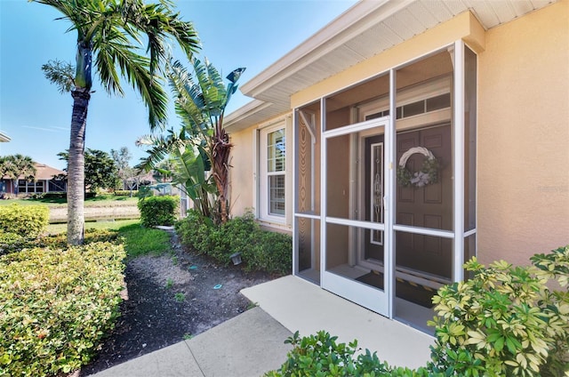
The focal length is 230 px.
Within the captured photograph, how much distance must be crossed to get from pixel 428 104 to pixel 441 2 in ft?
6.20

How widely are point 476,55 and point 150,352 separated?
203 inches

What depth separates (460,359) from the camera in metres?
1.10

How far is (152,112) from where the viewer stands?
5.46 meters

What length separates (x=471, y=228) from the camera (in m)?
2.80

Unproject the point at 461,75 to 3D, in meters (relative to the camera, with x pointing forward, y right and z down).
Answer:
(2.51, 1.90, -1.21)

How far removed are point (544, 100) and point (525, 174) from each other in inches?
30.0

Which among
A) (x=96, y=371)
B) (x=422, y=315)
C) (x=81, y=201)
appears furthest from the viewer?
(x=81, y=201)

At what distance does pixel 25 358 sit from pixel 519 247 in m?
4.89

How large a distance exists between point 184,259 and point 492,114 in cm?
662

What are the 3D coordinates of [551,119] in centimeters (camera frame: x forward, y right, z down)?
(234, 267, -69)

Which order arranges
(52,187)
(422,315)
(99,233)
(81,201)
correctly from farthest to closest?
(52,187), (99,233), (81,201), (422,315)

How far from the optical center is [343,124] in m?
4.78

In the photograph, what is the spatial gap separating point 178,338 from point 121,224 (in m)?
11.7

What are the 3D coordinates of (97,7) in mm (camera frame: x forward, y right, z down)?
(4023, -3212, -3105)

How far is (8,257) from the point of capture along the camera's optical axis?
4.00 metres

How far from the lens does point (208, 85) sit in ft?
18.8

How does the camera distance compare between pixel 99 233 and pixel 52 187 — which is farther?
pixel 52 187

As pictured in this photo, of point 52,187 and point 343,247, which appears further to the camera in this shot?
point 52,187

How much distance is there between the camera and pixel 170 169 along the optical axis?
7.52 metres

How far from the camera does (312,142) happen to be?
4992 mm

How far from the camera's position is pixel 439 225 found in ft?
13.4

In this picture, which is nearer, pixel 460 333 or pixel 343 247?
pixel 460 333
